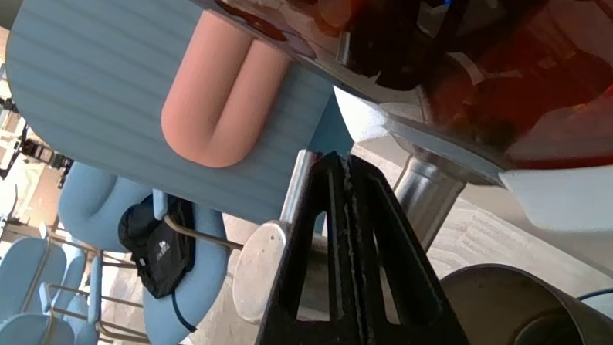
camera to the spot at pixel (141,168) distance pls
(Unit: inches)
It's roughly 41 inches from the lens.

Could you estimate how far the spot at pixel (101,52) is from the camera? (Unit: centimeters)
About 96 centimeters from the camera.

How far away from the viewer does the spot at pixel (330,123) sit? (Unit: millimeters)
Maybe 1130 millimeters.

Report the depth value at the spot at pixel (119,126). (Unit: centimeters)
It's 100 centimeters away.

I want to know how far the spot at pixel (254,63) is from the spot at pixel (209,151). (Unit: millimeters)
They're about 211 millimeters apart.

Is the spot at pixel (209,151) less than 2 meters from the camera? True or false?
True.

